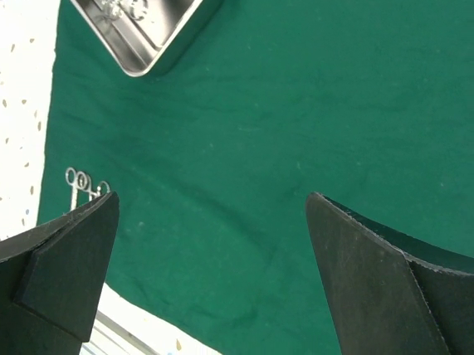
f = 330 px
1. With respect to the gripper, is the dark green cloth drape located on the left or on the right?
right
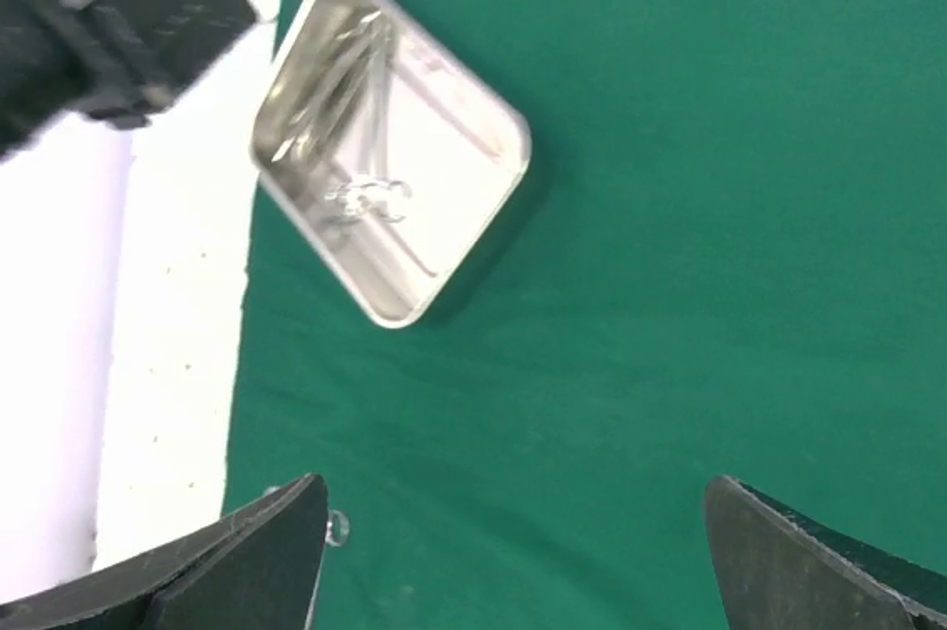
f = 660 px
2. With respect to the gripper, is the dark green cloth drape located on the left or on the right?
right
